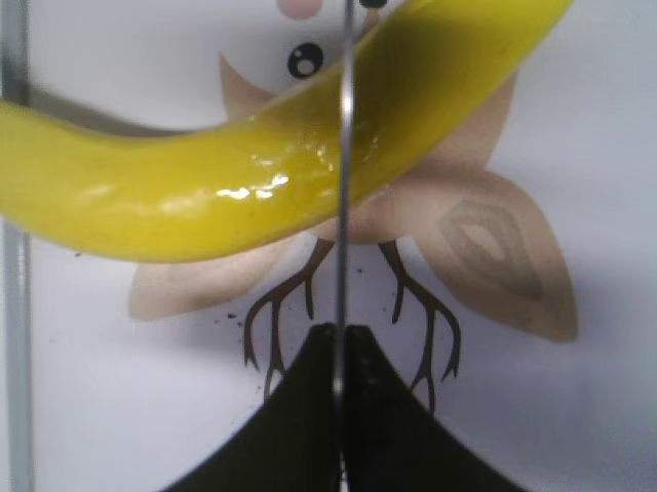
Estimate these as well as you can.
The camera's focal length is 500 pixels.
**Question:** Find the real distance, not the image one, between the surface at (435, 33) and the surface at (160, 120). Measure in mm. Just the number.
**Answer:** 86

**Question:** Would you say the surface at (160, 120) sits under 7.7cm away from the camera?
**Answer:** Nope.

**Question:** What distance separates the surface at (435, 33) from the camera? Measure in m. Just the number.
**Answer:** 0.122

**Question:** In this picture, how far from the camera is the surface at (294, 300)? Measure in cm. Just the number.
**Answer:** 16.1

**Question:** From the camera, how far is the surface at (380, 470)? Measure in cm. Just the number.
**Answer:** 6.5

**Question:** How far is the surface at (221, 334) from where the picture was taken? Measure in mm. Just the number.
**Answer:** 163

